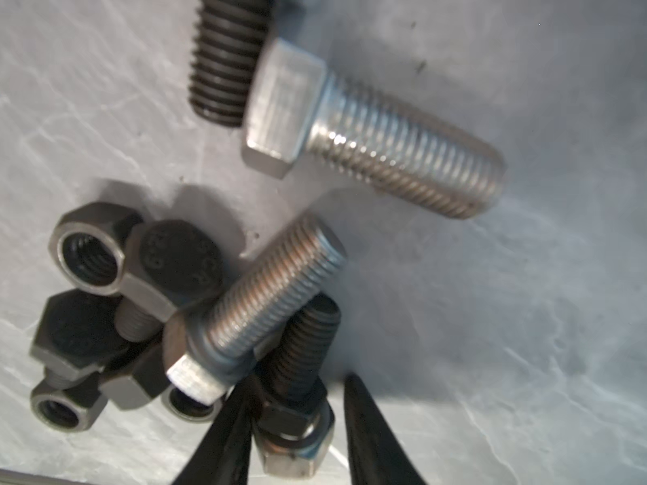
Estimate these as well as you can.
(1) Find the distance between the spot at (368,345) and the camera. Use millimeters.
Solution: That's 90 mm.
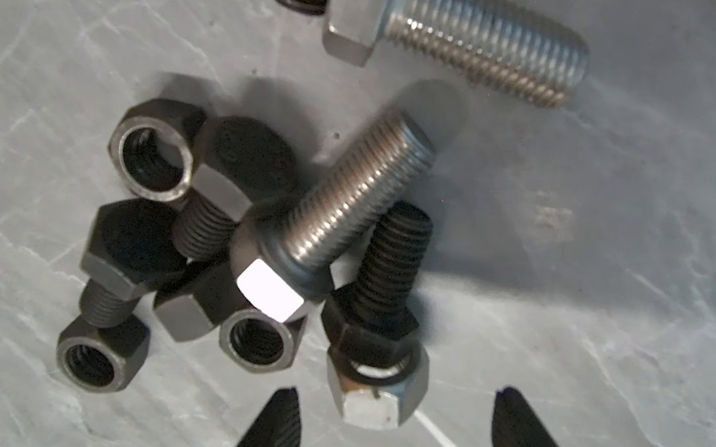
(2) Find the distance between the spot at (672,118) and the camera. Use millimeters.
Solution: That's 90 mm.
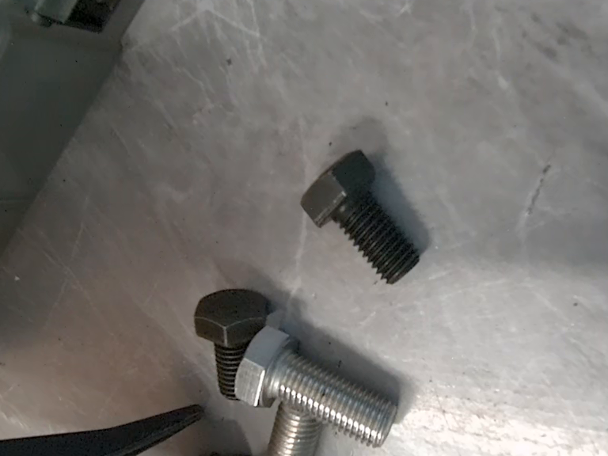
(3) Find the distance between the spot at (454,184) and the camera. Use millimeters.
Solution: That's 148 mm.
